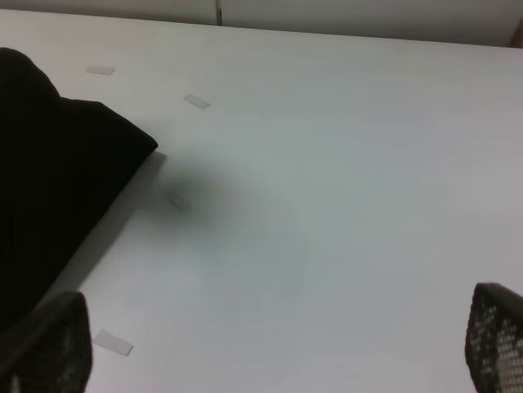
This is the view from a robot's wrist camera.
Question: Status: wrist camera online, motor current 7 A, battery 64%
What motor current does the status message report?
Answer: The status message reports a motor current of 7 A.

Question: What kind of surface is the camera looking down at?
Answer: It is looking at a smooth, plain white surface that resembles a tabletop.

Question: Please find the distance between the spot located at <49, 163> and the gripper's fingertips. Report lengths in cm.
Answer: 32.1

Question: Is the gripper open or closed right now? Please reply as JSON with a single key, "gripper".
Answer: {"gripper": "open"}

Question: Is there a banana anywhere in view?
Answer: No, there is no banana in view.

